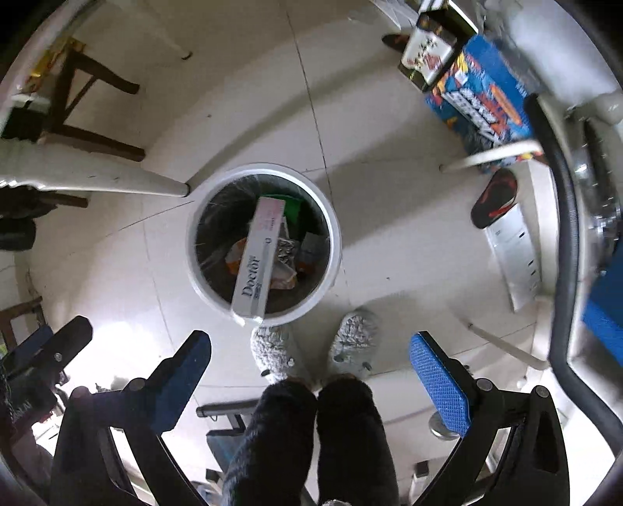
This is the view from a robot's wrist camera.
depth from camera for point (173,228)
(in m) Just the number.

0.634

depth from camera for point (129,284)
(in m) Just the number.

0.678

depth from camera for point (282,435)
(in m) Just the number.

0.361

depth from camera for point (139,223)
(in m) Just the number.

0.642

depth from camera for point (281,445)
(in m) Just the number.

0.339

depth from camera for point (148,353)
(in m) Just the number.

0.710

